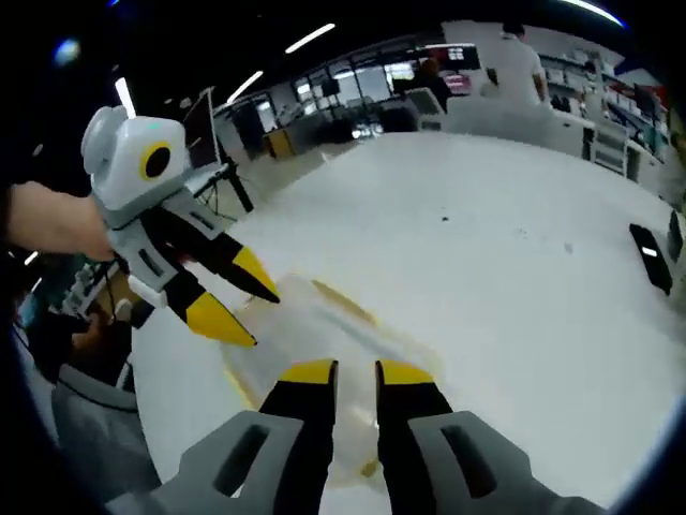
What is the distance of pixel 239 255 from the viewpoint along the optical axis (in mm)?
153

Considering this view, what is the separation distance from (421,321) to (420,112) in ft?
8.199

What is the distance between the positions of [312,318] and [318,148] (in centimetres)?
482.1

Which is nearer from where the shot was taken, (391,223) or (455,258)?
(455,258)

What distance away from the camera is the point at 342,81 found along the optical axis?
11.943 feet

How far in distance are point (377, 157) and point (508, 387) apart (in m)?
0.671

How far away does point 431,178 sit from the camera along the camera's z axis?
1.478 ft

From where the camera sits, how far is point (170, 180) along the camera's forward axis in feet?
0.403

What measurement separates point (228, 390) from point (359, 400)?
0.506 ft

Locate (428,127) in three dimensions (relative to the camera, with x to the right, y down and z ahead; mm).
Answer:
(800, -1418, 2014)

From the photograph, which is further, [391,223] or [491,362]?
[391,223]

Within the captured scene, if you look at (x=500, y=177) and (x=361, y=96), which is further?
(x=361, y=96)

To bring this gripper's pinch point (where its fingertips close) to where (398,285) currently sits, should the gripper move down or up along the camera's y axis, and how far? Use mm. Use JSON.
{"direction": "up", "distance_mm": 26}

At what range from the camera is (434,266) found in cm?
26.9

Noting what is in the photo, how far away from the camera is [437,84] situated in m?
1.610

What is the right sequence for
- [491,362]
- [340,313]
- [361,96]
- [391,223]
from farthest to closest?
[361,96] → [391,223] → [340,313] → [491,362]

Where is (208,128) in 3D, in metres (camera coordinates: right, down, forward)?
(-0.392, -0.361, 0.448)

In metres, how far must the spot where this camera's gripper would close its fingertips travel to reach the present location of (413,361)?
0.085

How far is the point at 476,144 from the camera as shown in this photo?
23.07 inches

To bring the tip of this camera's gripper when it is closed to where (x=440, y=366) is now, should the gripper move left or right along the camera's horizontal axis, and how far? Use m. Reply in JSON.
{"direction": "right", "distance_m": 0.067}

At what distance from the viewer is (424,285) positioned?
25.1 cm

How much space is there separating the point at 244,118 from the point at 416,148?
5172 millimetres

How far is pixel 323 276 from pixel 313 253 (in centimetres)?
5.8

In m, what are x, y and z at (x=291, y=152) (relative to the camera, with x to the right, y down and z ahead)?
(-1.343, -2.363, 4.444)

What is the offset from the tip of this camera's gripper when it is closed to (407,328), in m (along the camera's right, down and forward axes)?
(0.044, 0.013, 0.089)

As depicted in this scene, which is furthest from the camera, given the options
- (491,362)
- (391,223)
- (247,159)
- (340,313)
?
(247,159)

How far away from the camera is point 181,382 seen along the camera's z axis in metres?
0.217
